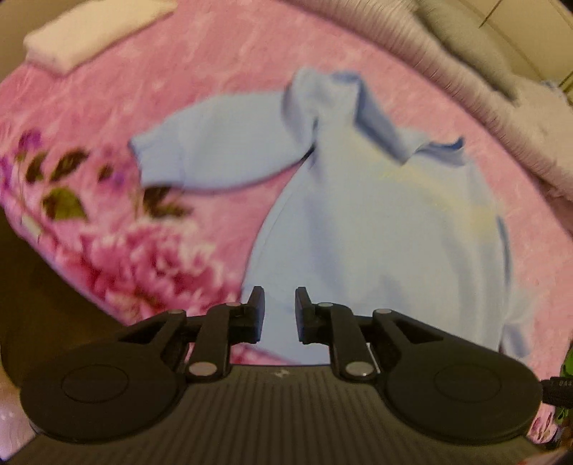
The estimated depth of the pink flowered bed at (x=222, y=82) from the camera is 37 cm.
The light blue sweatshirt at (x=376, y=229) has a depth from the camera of 34 cm.
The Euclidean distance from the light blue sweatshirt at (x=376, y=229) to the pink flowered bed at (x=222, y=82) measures 32 cm.
